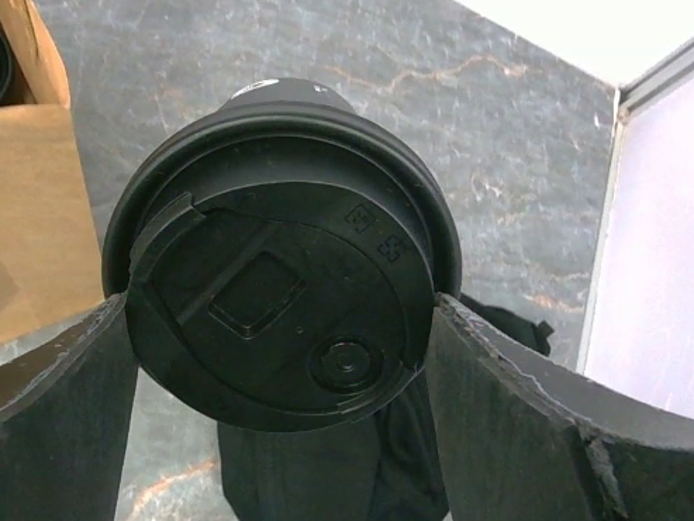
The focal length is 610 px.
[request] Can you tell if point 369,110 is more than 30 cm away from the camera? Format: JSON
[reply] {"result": true}
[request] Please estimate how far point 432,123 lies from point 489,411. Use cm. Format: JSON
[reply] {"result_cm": 60.0}
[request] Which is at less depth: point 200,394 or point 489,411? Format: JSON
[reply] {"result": "point 489,411"}
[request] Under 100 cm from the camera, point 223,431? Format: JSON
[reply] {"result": true}
